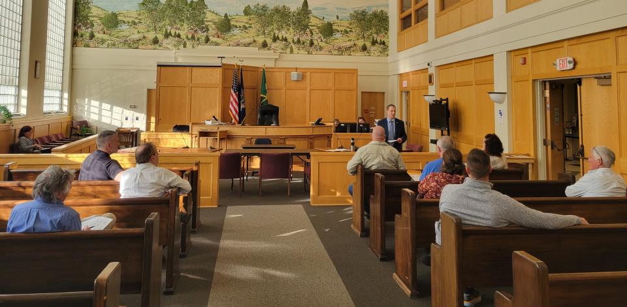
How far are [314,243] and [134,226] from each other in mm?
2012

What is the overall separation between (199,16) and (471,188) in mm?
13297

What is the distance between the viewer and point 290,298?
3.10 meters

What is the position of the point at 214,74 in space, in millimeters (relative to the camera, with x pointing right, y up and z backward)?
(-2967, 2360, -12117)

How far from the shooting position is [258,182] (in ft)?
28.3

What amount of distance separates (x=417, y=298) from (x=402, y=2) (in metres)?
11.7

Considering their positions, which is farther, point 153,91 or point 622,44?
point 153,91

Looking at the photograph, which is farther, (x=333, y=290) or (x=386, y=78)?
(x=386, y=78)

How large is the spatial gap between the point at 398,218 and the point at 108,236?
2276 mm

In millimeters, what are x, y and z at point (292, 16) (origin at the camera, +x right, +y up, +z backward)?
(-750, 4835, -14281)

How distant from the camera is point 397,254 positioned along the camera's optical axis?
3482mm

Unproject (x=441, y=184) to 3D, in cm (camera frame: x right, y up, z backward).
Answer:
(105, -25, -332)

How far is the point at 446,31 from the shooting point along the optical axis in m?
9.68

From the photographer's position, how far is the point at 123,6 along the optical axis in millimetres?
13531

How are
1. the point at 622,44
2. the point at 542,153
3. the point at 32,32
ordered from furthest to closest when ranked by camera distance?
the point at 32,32 > the point at 542,153 > the point at 622,44

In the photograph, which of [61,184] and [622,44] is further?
[622,44]

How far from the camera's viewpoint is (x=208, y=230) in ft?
16.3

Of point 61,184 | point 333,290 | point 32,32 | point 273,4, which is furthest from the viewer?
point 273,4

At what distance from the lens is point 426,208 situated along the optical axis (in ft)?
10.5

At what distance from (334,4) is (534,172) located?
9.93 meters

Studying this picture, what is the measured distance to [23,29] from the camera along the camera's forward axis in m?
9.33

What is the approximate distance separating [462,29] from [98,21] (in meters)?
11.4

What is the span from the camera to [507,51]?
7.42 meters
